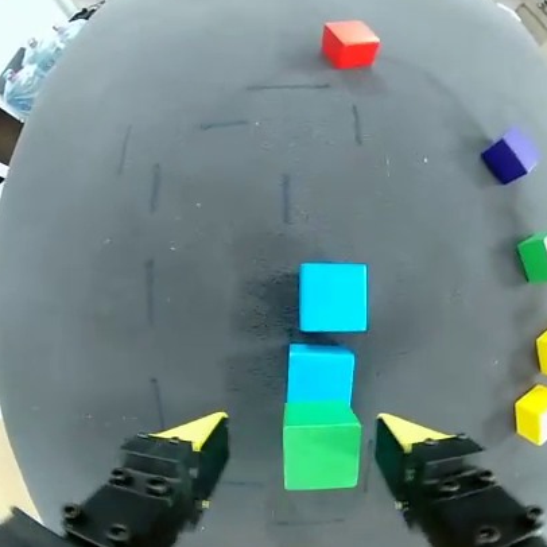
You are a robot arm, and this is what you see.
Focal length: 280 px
Leave the leftmost of the two items and take the other. Which one gets taken, the yellow cube located at (528, 419) or the blue cube located at (332, 286)? Format: JSON Answer: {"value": "the yellow cube"}
A helper must lay a rope straight from the camera to one object. Which requires the shortest rope, the yellow cube located at (528, 419) or the green cube located at (322, 433)? Format: JSON Answer: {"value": "the green cube"}
If I want to set a napkin beside the yellow cube located at (528, 419) on the side facing the blue cube located at (332, 286), which side of the yellow cube located at (528, 419) is that in the image, left or right? Format: JSON Answer: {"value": "left"}
